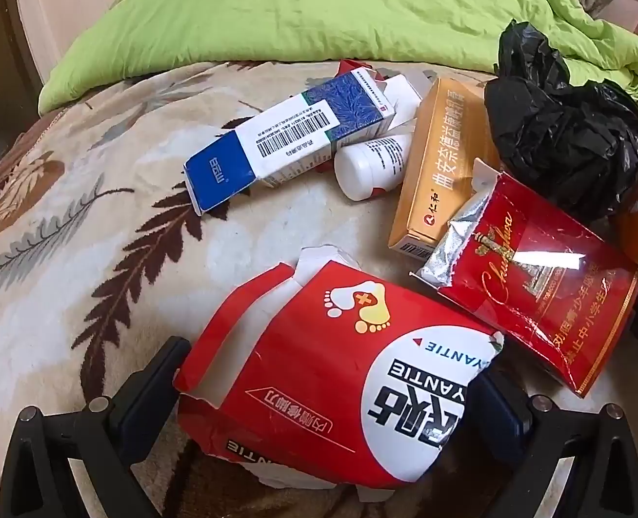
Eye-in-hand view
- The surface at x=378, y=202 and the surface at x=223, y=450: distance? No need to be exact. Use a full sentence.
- Going straight from the surface at x=378, y=202 to the surface at x=223, y=450 covers 14 cm.
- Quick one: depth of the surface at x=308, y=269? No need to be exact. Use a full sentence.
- The surface at x=308, y=269 is at a depth of 12 cm.
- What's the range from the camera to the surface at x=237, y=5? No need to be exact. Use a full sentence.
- The estimated depth of the surface at x=237, y=5 from the camera is 29 cm.
